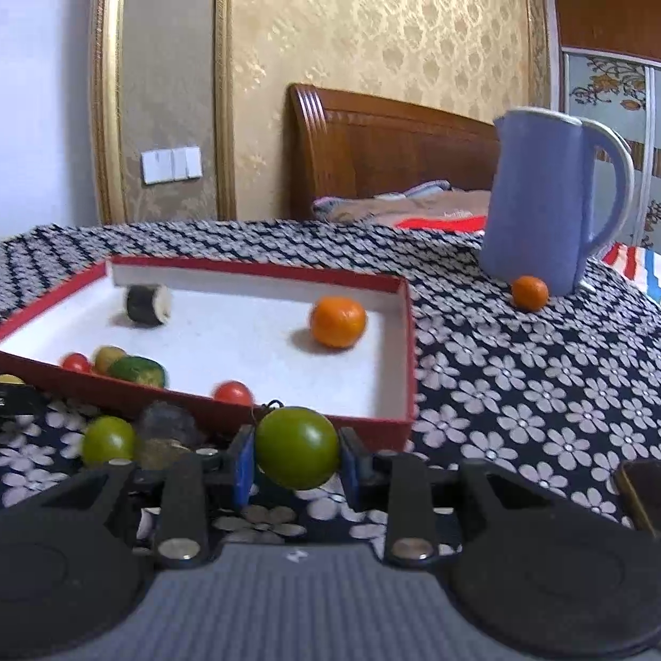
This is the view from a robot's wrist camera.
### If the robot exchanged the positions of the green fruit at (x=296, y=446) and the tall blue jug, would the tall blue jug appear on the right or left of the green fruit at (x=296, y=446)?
left

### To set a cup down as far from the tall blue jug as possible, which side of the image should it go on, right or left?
left

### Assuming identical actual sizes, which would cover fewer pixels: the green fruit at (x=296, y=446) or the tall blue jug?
the tall blue jug

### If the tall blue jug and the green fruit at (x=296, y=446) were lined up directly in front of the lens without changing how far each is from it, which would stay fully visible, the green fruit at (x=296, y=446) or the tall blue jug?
the green fruit

